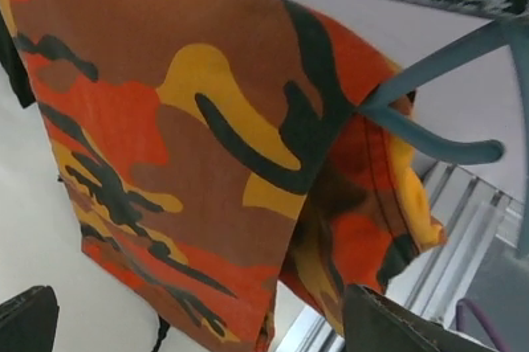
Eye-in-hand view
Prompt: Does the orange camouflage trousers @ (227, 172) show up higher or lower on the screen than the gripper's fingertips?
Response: Higher

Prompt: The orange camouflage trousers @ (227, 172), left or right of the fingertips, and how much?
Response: 13 millimeters to the right

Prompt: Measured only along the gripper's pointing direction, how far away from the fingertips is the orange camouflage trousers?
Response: Around 81 millimeters

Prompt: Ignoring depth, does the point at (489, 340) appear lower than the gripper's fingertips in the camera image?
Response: Yes

